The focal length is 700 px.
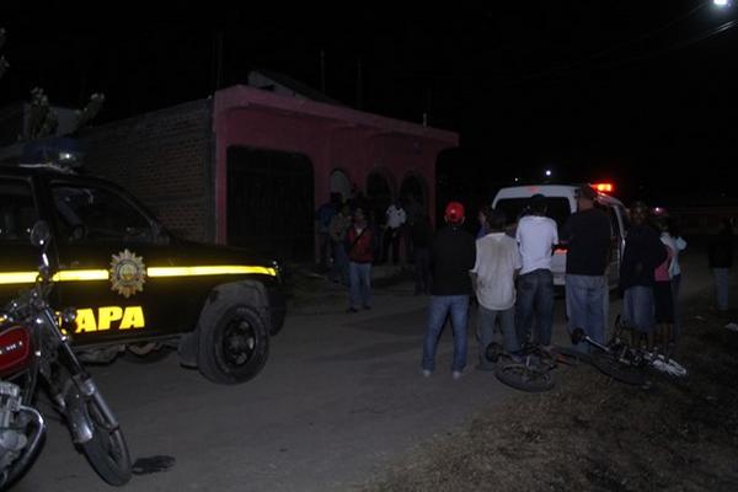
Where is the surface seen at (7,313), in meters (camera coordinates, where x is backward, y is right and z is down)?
(-4.03, -2.07, 0.38)

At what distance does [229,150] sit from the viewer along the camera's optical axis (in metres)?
14.6

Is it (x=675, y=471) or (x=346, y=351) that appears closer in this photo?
(x=675, y=471)

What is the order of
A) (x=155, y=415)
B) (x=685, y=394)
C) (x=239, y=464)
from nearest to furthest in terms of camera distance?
(x=239, y=464)
(x=155, y=415)
(x=685, y=394)

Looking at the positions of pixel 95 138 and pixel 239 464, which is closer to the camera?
pixel 239 464

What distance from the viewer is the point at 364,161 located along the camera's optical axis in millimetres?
18281

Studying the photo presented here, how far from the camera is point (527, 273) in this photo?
765 centimetres

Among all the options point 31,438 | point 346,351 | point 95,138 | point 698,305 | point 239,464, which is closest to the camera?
point 31,438

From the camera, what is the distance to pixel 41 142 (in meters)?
6.52

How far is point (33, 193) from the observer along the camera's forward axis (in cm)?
551

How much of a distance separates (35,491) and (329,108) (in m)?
12.6

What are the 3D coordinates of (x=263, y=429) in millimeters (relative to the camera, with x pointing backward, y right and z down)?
(-5625, -841, 1471)

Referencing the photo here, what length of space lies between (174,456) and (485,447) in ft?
7.34

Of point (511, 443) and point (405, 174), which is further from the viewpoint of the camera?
point (405, 174)

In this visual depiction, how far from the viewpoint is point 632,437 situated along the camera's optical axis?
5758mm

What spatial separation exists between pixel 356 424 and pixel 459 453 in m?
1.09

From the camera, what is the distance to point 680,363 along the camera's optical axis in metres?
8.48

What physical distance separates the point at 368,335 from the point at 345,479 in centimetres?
526

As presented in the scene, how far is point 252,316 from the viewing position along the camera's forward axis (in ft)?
23.1

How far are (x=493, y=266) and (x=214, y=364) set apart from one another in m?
2.94

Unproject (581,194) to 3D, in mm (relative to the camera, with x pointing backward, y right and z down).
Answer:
(-7605, 2295, -552)

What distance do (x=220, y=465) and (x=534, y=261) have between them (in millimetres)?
4155

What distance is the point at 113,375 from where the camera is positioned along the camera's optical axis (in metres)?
7.47
